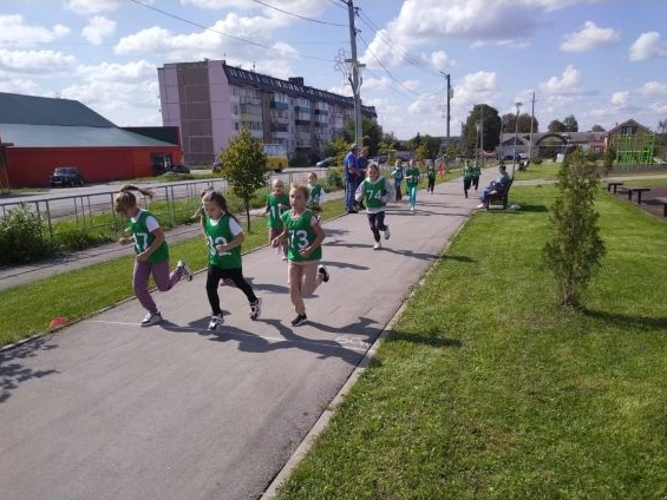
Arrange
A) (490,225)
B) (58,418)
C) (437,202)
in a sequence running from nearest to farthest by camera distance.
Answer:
(58,418) → (490,225) → (437,202)

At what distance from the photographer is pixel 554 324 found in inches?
234

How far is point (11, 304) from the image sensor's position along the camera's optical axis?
792 cm

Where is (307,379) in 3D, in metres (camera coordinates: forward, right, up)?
(4.96, -0.25, -1.26)

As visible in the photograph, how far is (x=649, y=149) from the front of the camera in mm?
50431

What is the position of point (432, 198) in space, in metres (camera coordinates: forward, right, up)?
(21.94, 4.29, 2.22)

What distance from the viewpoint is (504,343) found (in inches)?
214

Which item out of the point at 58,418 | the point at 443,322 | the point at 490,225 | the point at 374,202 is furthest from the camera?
the point at 490,225

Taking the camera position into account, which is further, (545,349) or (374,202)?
(374,202)

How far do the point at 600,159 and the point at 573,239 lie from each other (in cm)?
128

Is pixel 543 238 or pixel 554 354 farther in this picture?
pixel 543 238

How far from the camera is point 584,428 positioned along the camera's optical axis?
3835 millimetres

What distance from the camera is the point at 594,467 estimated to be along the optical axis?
339 centimetres

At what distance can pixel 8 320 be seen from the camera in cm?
706

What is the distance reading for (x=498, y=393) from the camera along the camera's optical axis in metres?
4.40

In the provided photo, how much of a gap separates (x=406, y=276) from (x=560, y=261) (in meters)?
2.93

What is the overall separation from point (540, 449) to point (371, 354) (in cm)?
215

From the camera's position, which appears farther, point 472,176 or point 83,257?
point 472,176

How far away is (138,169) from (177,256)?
40.7m

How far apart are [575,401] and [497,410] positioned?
699 mm

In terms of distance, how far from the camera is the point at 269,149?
5721 cm

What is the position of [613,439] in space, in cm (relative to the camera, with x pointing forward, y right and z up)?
(369, 205, -139)

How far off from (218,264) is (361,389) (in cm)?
260
